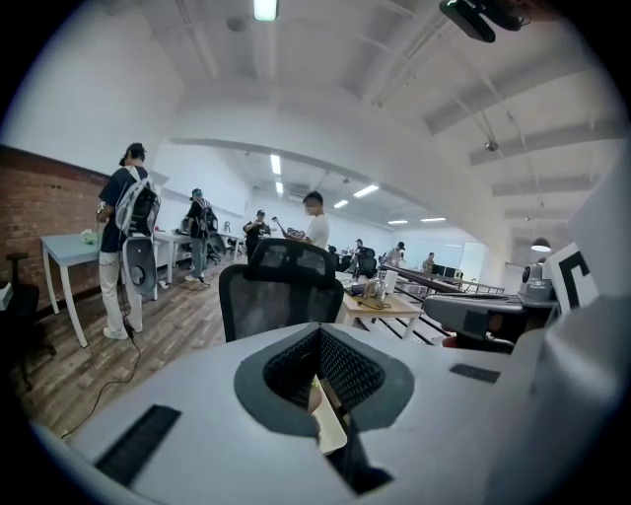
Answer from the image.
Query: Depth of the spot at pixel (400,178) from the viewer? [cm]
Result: 195.0 cm
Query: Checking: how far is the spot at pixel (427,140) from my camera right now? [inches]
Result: 77.8 in
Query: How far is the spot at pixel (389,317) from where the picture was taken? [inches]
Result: 42.0 in
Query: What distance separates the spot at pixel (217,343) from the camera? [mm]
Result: 1127 mm
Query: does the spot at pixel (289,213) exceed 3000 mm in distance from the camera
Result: yes
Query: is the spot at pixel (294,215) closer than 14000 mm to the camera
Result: yes
